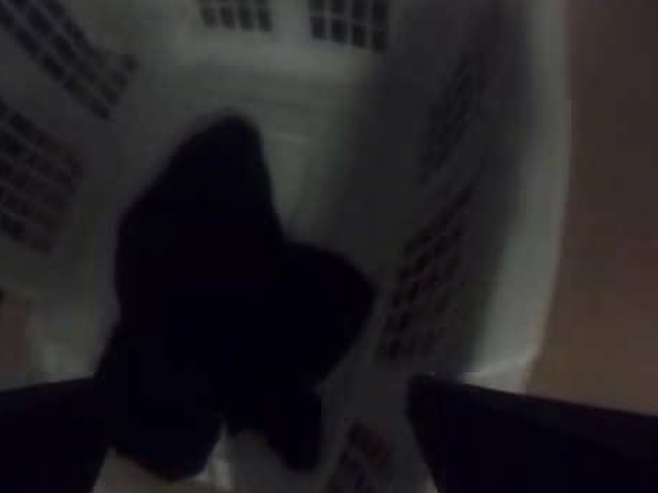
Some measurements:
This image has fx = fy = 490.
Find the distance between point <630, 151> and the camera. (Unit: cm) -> 39.3 centimeters
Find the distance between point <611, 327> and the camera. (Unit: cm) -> 35.5 centimeters
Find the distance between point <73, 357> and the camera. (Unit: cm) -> 38.9 centimeters
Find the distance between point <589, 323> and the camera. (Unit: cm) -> 35.8 centimeters
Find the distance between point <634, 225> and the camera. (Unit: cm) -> 37.5 centimeters
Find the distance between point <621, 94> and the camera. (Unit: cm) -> 40.8 centimeters
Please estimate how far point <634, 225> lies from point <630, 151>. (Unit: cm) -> 7.2 centimeters
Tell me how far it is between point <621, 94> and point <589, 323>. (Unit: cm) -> 23.0 centimeters
